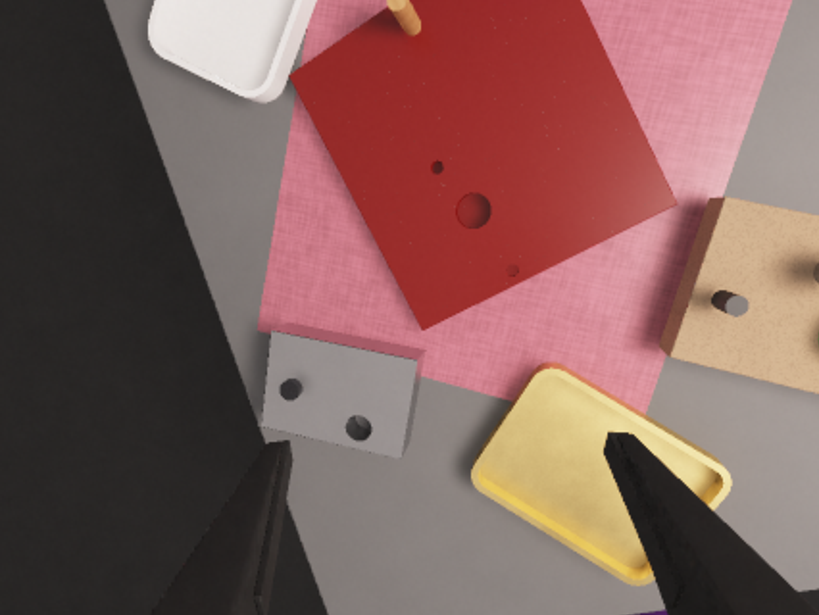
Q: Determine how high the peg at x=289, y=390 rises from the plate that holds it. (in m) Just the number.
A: 0.008
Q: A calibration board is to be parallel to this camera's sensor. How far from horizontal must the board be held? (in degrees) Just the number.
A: 14
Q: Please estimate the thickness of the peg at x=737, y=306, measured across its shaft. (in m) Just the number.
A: 0.012
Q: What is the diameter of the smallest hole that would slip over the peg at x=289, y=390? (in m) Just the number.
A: 0.015
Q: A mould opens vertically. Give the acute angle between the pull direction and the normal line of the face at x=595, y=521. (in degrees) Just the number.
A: 0
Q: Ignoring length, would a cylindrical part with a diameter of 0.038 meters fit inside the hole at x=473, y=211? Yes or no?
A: no
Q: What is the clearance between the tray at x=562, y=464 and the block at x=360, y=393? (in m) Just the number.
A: 0.051
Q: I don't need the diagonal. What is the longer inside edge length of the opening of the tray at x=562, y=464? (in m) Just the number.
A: 0.141
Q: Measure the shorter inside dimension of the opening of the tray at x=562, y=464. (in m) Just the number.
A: 0.100
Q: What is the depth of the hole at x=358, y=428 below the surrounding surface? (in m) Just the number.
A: 0.027
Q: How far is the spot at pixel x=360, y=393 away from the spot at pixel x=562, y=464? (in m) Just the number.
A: 0.158
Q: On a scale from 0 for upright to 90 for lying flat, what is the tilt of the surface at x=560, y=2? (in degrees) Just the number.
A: 90
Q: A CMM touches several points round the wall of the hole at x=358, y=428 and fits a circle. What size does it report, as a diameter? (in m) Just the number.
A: 0.020
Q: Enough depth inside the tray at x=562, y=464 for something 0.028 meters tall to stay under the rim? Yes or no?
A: no
